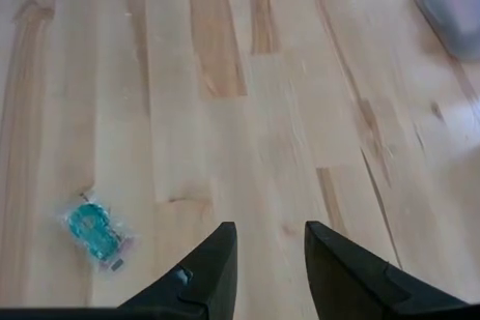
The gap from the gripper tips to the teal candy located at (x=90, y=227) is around 17.8 centimetres.
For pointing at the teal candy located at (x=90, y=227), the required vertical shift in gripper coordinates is down.
